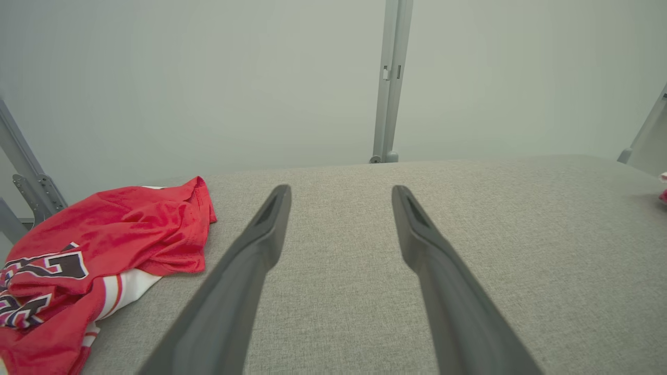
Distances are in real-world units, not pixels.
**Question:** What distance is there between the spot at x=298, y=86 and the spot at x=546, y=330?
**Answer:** Looks like 64.9cm.

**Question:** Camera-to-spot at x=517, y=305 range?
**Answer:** Close to 23.3cm.

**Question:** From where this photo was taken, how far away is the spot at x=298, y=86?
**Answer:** Roughly 66.4cm.

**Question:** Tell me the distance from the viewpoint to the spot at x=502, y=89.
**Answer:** The spot at x=502, y=89 sits about 74.2cm away.

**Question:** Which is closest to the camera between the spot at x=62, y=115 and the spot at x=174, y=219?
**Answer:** The spot at x=174, y=219 is closer.

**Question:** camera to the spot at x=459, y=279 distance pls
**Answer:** That's 6.6cm.

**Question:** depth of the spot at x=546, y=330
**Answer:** Its depth is about 21.4cm.

